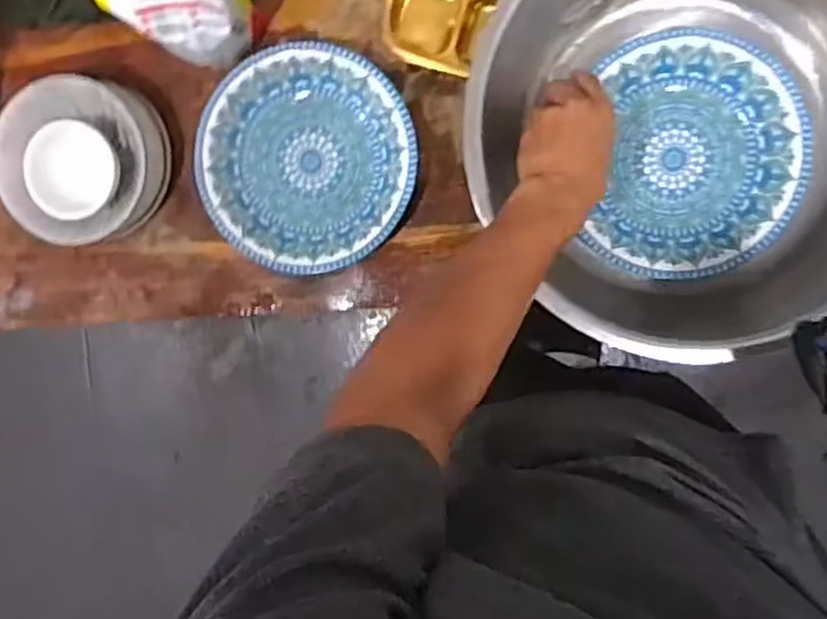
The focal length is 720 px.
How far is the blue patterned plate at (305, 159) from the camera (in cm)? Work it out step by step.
Edges: (305, 40), (305, 276)
True span ≈ 24.4 cm
Apparent span = 276 − 40 = 236 px
Depth = focal length × true span / apparent span = 720 × 24.4 / 236 = 74.4 cm
